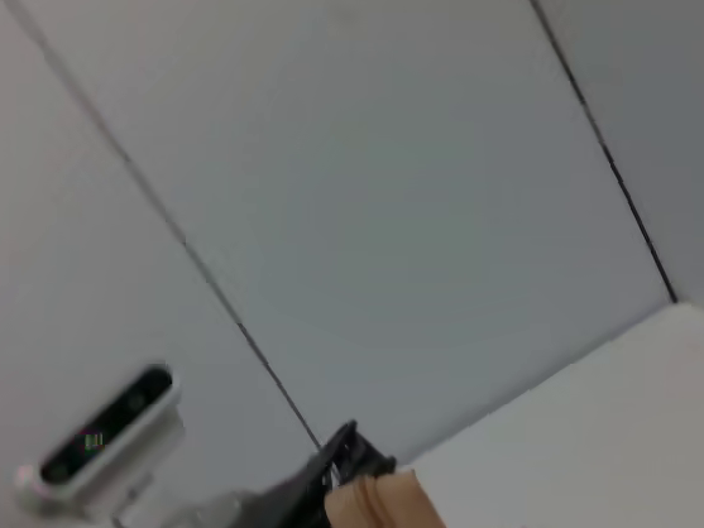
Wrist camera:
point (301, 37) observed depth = 0.670 m
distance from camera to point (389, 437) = 0.778 m
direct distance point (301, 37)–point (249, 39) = 0.045 m
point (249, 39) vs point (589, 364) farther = point (589, 364)
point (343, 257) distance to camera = 0.723 m
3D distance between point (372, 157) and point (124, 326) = 0.274 m
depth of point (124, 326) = 0.706 m
